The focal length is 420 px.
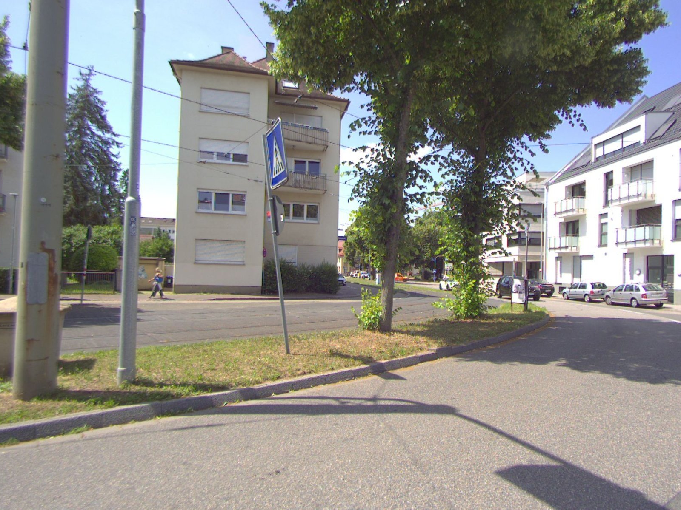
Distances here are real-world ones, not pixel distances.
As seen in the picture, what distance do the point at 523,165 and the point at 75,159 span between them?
4069 cm

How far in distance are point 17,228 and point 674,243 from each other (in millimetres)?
32340

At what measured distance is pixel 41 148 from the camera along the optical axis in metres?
4.16

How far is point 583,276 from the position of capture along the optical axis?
113 ft

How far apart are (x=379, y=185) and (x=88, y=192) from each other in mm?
39225

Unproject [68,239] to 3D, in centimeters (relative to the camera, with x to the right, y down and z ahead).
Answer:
(-2296, -127, 3612)

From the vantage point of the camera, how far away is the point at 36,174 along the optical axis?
4.14 meters

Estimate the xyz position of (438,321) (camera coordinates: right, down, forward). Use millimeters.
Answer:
(2619, 1696, 11112)

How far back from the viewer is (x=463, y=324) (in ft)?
33.4

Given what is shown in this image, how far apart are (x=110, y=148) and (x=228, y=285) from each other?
25.6 metres

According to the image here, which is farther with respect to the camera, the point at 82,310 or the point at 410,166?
the point at 82,310

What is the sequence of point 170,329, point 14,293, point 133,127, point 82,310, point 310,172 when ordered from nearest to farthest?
point 14,293 → point 133,127 → point 170,329 → point 82,310 → point 310,172

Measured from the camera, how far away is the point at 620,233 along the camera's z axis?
95.3 ft

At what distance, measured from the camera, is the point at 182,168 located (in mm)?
25839

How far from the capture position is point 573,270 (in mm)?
35937

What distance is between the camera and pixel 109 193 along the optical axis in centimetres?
4190

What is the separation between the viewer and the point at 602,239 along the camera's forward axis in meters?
32.9

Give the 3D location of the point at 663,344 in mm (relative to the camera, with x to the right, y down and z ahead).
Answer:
(6620, 1764, 8361)

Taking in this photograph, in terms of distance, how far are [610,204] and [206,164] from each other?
29389 mm

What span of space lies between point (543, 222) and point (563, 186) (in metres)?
4.05

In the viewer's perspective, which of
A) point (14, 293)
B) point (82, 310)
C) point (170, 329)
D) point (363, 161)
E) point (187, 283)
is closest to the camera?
point (14, 293)

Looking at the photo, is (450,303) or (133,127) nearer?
(133,127)

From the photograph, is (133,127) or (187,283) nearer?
(133,127)
